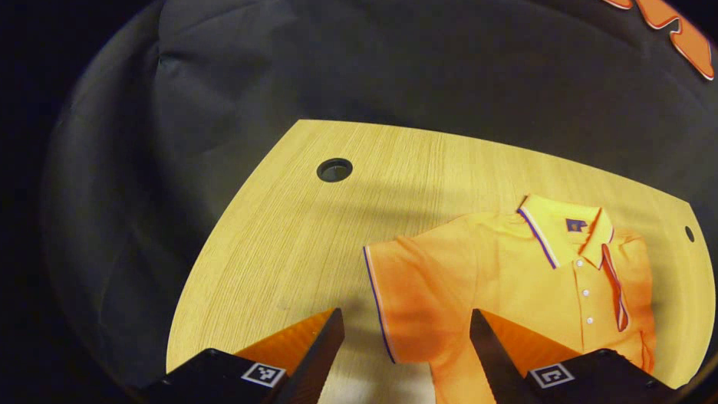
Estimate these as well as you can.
**Question:** Guess how far the collar is from the lens.
**Answer:** Roughly 0.276 meters

**Question:** What distance separates the point at 526,207 from the wooden table seen at 284,238?
**Answer:** Roughly 0.358 meters

**Question:** Where in the image can you see an orange shirt?
**Answer:** 530,284

